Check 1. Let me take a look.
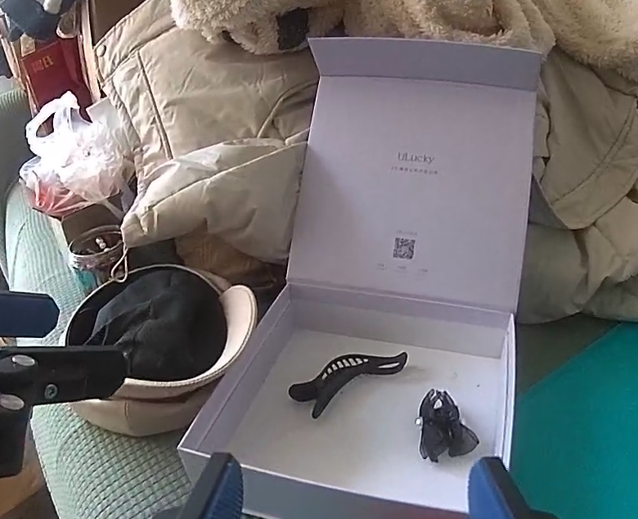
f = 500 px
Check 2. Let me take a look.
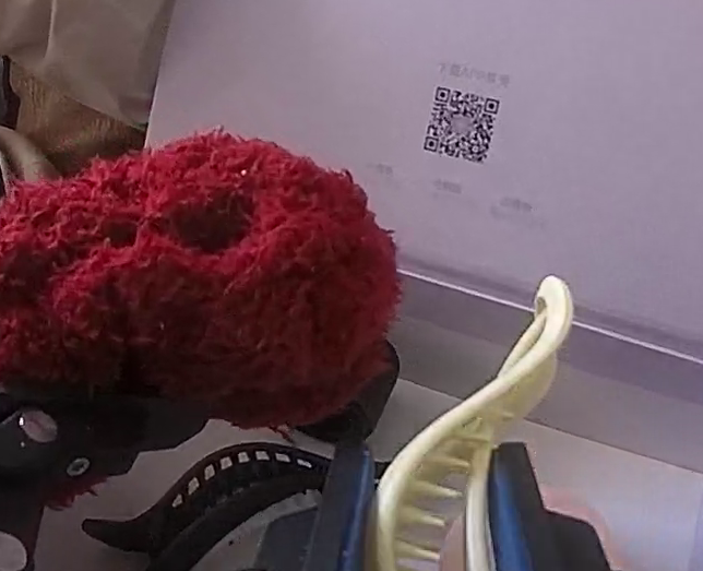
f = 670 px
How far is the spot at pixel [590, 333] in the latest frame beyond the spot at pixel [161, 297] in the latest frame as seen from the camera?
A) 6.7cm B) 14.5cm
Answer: A
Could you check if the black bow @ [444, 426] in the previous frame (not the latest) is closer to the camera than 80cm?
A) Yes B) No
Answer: A
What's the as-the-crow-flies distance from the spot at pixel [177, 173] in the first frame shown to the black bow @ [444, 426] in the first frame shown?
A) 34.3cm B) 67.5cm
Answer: A
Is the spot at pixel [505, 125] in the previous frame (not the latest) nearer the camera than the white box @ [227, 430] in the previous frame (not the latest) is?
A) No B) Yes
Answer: A
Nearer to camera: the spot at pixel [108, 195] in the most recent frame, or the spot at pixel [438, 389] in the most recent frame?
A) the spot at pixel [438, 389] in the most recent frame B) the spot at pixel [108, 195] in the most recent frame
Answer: B
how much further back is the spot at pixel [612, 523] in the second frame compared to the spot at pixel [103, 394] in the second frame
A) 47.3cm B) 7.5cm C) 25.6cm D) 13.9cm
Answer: B
